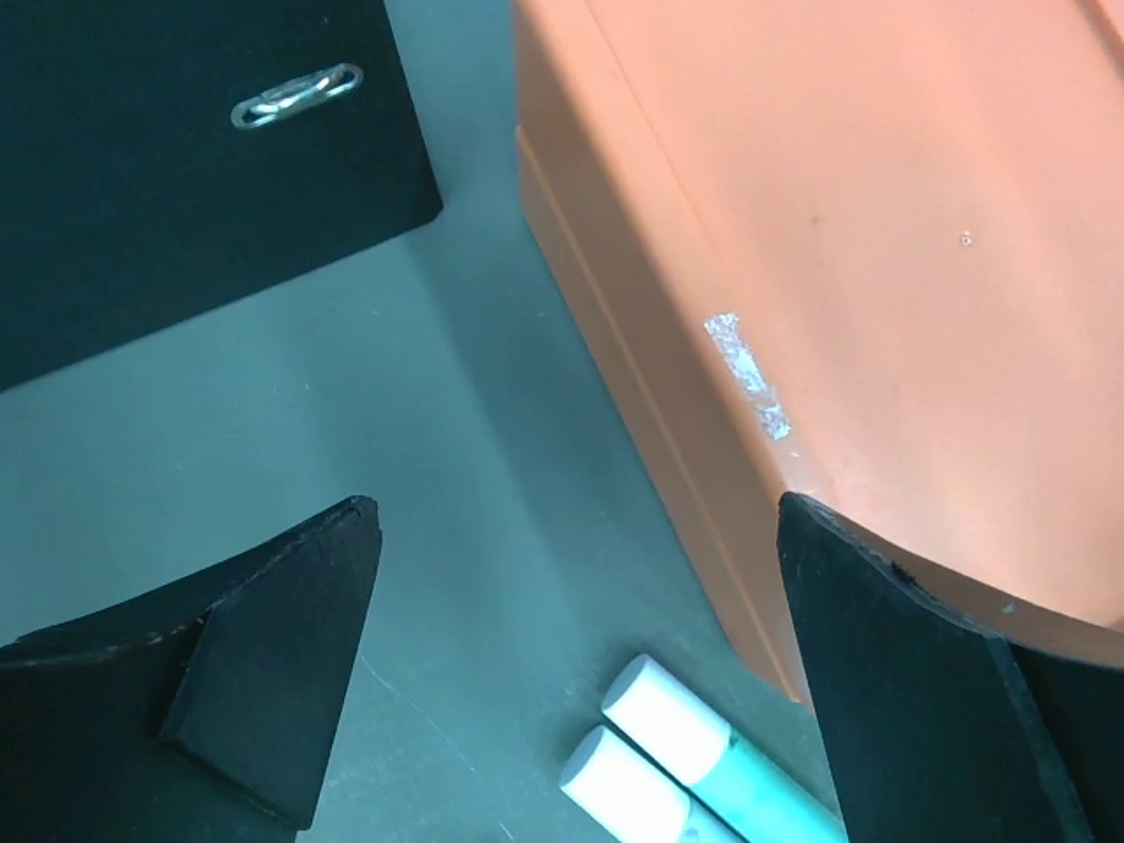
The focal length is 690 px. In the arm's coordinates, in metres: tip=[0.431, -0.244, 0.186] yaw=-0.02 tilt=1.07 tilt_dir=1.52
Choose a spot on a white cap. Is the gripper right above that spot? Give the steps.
White cap: at (650, 703)
Spot straight below the gripper: (556, 535)
Offset right in the image ≈ 0.038 m
Offset up in the image ≈ -0.067 m
Image right, in the arm's axes = (cos(yaw), sin(yaw)) = (cos(-0.02), sin(-0.02)) = (1.000, -0.020)
Image up, in the arm's axes = (-sin(yaw), cos(yaw)) = (0.020, 1.000)
Move = offset right × image right + offset up × image up = 0.038 × (1.000, -0.020) + (-0.067) × (0.020, 1.000) = (0.037, -0.068) m
New position = tip + move = (0.431, -0.244) + (0.037, -0.068) = (0.468, -0.312) m
Distance to move = √(0.037² + (-0.068)²) = 0.077 m
Lined up (within 0.02 m)? 0.077 ≥ 0.02, so no
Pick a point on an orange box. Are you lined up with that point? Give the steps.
Orange box: at (829, 223)
Spot straight below the gripper: (556, 535)
Offset right in the image ≈ 0.068 m
Offset up in the image ≈ 0.077 m
Image right, in the arm's axes = (cos(yaw), sin(yaw)) = (cos(-0.02), sin(-0.02)) = (1.000, -0.020)
Image up, in the arm's axes = (-sin(yaw), cos(yaw)) = (0.020, 1.000)
Move = offset right × image right + offset up × image up = 0.068 × (1.000, -0.020) + 0.077 × (0.020, 1.000) = (0.070, 0.076) m
New position = tip + move = (0.431, -0.244) + (0.070, 0.076) = (0.501, -0.168) m
Distance to move = √(0.070² + 0.076²) = 0.103 m
Lined up (within 0.02 m)? 0.103 ≥ 0.02, so no
